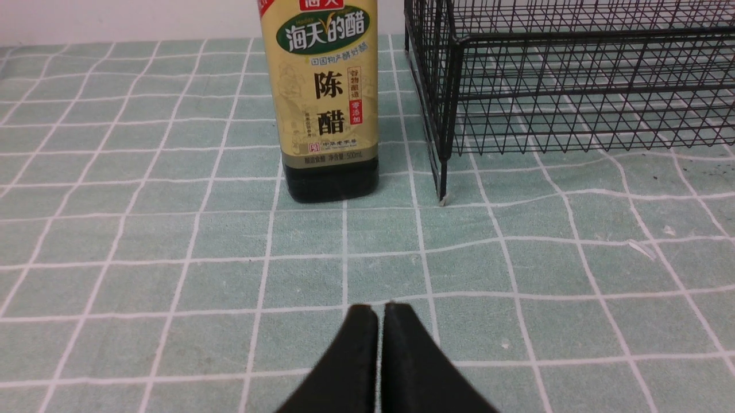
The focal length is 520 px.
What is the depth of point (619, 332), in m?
0.277
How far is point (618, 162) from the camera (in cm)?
40.5
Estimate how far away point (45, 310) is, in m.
0.278
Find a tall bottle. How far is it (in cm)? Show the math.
Location: (327, 103)
Opposite edges: (274, 101), (377, 100)
Span in the image = sqrt((377 - 274)^2 + (101 - 100)^2) = 103 px
Real span: about 6.4 cm
Depth = focal length * real span / span in the image = 520 * 6.4 / 103 = 32.3 cm
